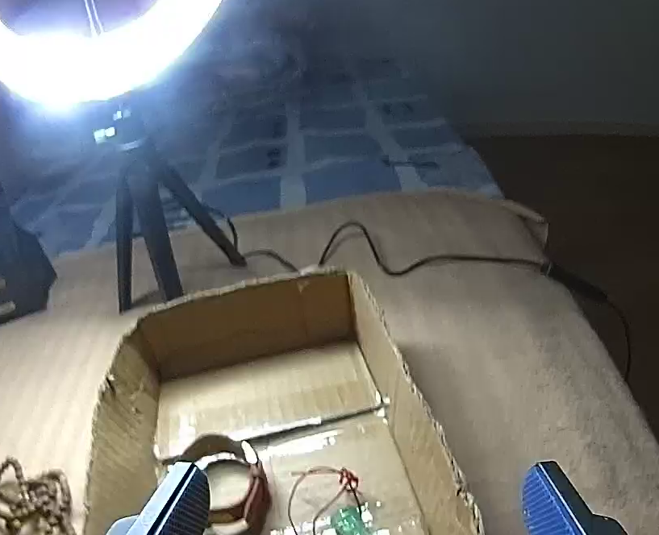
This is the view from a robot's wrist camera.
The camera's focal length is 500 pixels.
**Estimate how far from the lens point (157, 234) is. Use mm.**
About 378 mm.

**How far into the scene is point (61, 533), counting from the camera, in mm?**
Roughly 256 mm.

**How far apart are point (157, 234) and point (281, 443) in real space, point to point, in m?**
About 0.192 m, straight-line.

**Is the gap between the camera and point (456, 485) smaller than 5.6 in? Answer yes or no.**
No.

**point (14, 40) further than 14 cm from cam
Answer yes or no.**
Yes.

